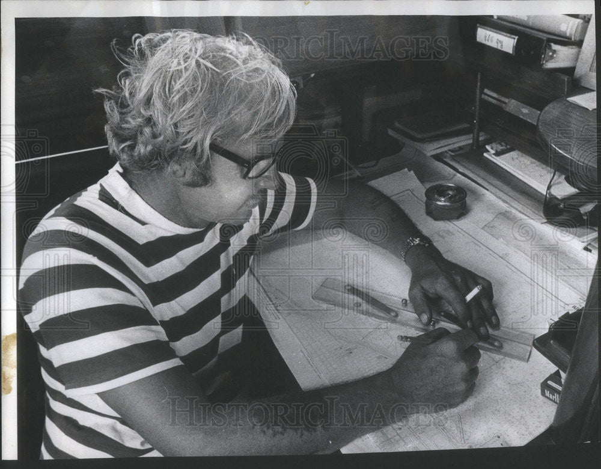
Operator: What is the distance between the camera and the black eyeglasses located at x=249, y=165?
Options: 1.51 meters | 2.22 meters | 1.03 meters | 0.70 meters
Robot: 1.51 meters
